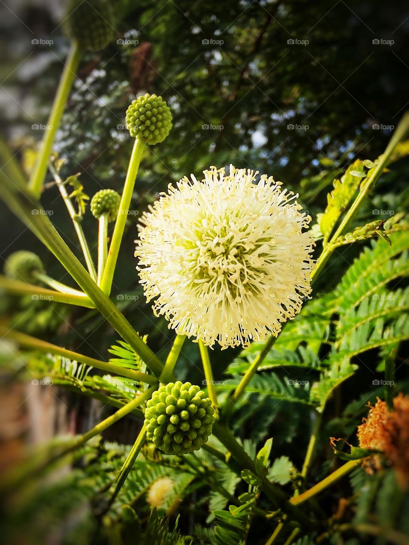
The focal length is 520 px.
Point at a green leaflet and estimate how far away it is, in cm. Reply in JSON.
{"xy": [341, 196], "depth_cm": 7.0}
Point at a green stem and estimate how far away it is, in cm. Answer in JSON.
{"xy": [122, 216], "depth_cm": 6.8}
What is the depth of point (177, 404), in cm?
6.0
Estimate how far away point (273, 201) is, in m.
0.07
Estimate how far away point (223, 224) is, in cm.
6.5
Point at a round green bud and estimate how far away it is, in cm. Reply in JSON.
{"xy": [179, 418], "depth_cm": 6.0}
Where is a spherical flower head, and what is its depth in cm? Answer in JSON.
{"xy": [225, 256], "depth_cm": 6.5}
